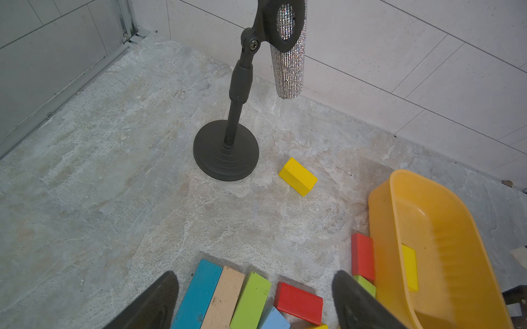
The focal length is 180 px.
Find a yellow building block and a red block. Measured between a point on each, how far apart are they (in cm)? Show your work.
Yellow building block: pixel (293, 174), depth ≈ 29.8 cm
Red block: pixel (295, 302), depth ≈ 22.6 cm
Offset in the image plane ≈ 14.6 cm
Depth offset = 29.8 - 22.6 = 7.2 cm
Distance = sqrt(offset in the image plane^2 + depth offset^2) = sqrt(14.6^2 + 7.2^2) = 16.3 cm
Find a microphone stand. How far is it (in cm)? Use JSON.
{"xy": [226, 156], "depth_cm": 29.1}
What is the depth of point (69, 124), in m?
0.269
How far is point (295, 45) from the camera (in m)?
0.184
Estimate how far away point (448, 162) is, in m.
0.463
